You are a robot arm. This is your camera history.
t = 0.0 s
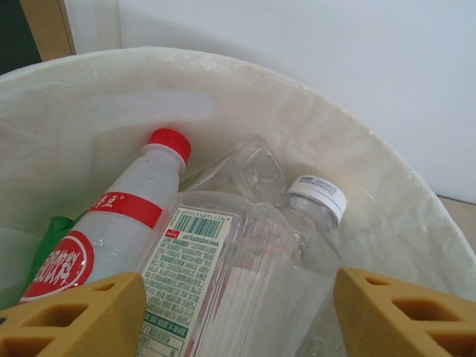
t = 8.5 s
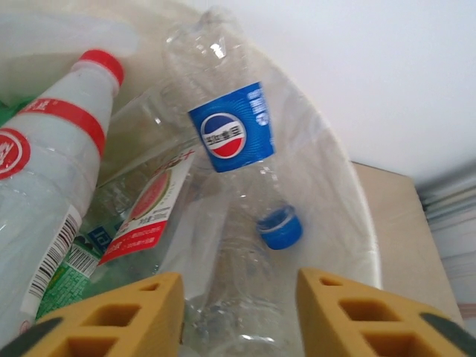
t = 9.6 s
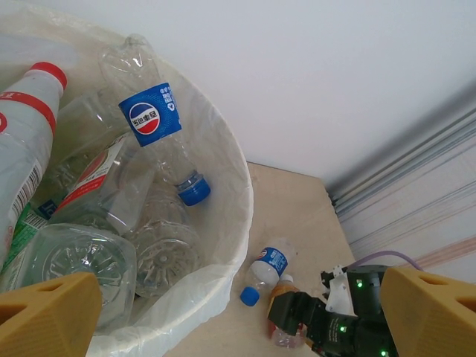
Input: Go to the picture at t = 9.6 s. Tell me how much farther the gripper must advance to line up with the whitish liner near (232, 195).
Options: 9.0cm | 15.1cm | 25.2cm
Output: 15.1cm
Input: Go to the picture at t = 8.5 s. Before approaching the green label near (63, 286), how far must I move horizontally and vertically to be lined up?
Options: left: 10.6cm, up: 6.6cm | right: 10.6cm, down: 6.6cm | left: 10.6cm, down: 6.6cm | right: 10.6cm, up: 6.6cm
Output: left: 10.6cm, down: 6.6cm
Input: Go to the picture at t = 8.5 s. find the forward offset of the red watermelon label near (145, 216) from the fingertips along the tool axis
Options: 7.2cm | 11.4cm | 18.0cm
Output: 7.2cm
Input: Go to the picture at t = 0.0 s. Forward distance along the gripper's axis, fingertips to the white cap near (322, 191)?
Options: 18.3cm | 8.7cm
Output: 8.7cm
